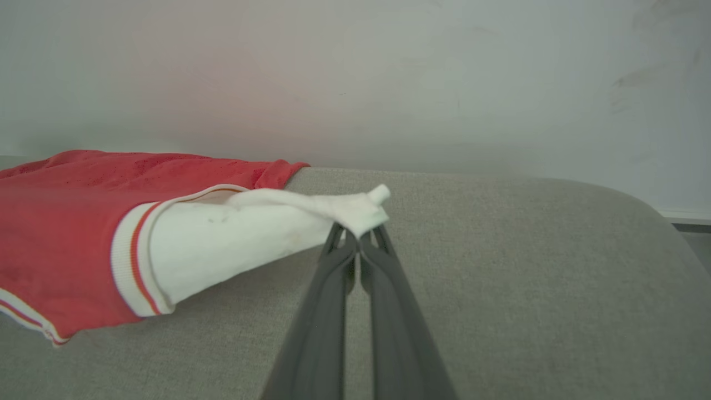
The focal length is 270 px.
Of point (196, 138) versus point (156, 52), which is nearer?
point (156, 52)

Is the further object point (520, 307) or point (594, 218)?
point (594, 218)

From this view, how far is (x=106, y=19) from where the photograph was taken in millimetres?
324

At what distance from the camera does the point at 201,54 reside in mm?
357

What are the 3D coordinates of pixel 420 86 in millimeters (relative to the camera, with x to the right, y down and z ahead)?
(92, -152, 376)

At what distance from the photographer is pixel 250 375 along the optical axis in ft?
0.58

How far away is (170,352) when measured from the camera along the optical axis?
183 millimetres

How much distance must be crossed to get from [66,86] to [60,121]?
0.11 metres

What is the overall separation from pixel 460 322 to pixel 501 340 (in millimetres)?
29

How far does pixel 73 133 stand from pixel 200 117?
285 millimetres

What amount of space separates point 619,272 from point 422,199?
170mm

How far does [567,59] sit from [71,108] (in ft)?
2.50

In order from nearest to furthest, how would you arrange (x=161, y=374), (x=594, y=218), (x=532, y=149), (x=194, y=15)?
(x=161, y=374) → (x=594, y=218) → (x=194, y=15) → (x=532, y=149)

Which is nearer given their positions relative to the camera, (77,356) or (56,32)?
(77,356)

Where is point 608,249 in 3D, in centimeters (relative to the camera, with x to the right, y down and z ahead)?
(22.0, 4.6, 22.6)

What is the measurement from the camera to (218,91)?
0.40m

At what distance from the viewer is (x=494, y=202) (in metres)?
0.26

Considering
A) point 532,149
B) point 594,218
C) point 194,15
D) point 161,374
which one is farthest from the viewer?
point 532,149

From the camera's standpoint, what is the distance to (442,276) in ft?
0.69

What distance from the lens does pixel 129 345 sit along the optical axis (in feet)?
0.61

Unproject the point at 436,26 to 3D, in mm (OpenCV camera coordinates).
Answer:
(97, -199, 313)

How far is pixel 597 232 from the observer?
0.774ft

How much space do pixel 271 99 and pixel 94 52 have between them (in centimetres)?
24.9
